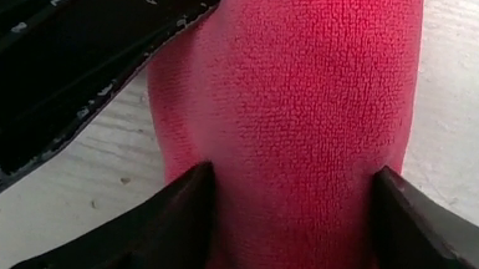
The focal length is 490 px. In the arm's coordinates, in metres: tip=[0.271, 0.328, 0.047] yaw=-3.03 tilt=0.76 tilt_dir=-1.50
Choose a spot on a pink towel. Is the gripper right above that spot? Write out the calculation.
Pink towel: pixel (289, 91)
Going straight down, the gripper lands at: (290, 177)
Gap right in the picture: about 0.000 m
Gap up in the picture: about 0.027 m
Picture right, in the arm's axes = (cos(yaw), sin(yaw)) = (cos(-3.03), sin(-3.03)) = (-0.994, -0.111)
Picture up, in the arm's axes = (-sin(yaw), cos(yaw)) = (0.111, -0.994)
Move = gap right * picture right + gap up * picture up = 0.000 * (-0.994, -0.111) + 0.027 * (0.111, -0.994) = (0.003, -0.027) m
Target = tip + move = (0.271, 0.328) + (0.003, -0.027) = (0.274, 0.301) m
Distance to move = sqrt(0.003^2 + (-0.027)^2) = 0.027 m
Lined up (within 0.02 m)? 0.027 >= 0.02, so no
